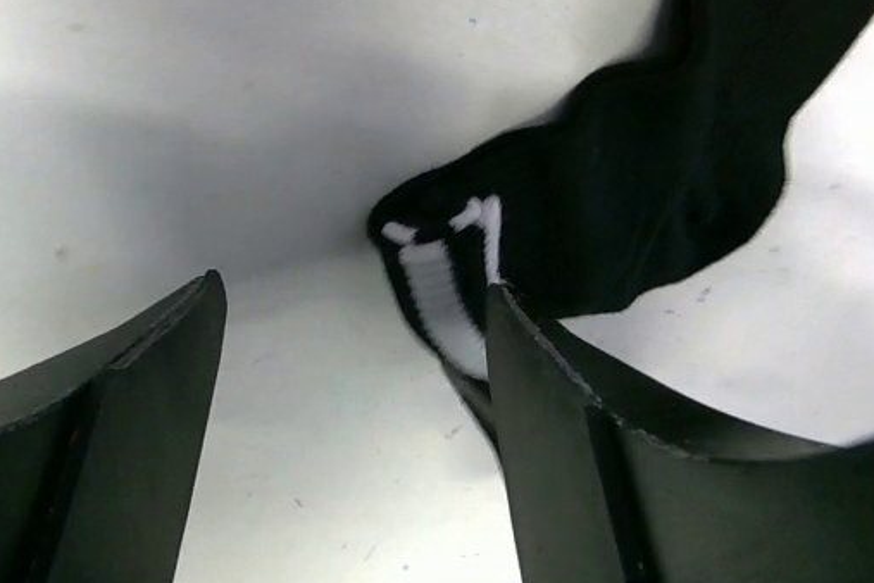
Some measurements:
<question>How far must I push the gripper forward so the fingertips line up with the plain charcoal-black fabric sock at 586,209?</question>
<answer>About 4.5 centimeters</answer>
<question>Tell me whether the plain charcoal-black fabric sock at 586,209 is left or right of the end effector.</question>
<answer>Right</answer>
